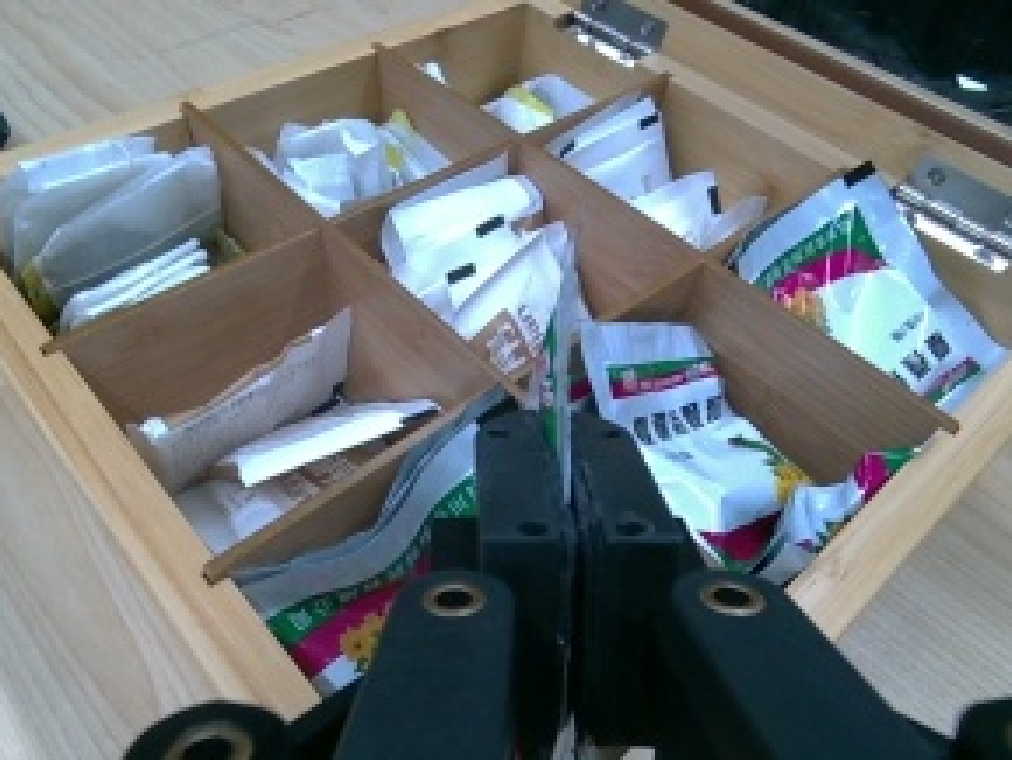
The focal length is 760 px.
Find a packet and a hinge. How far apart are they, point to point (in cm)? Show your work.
Packet: at (835, 257), depth ≈ 21.7 cm
Hinge: at (968, 215), depth ≈ 21.7 cm
Gap across the image ≈ 4.0 cm
Depth gap = 21.7 − 21.7 = 0.0 cm
Total distance = √(gap across the image² + depth gap²) = √(4.0² + 0.0²) = 4.0 cm
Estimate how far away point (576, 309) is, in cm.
22.6
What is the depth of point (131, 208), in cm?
20.6
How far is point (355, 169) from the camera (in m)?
0.234
